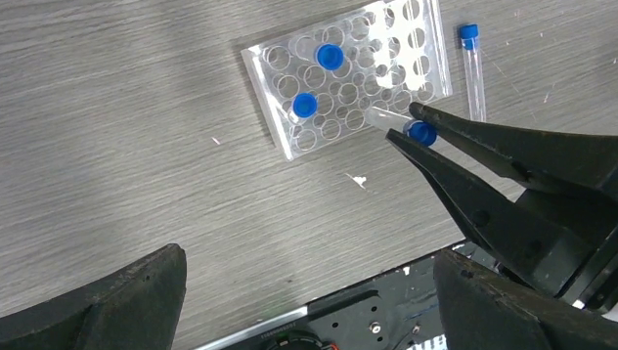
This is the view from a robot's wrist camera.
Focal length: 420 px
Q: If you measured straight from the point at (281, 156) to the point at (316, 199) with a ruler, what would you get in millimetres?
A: About 49 mm apart.
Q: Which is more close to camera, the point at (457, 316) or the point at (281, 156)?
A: The closer one is the point at (457, 316).
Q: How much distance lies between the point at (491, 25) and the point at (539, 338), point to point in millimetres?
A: About 323 mm apart.
